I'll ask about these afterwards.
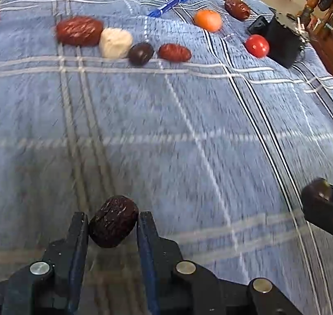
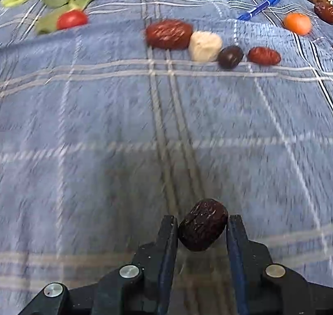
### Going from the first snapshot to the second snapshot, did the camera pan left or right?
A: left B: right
A

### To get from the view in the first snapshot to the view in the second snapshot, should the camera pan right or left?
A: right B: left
B

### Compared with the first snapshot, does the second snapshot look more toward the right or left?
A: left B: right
A

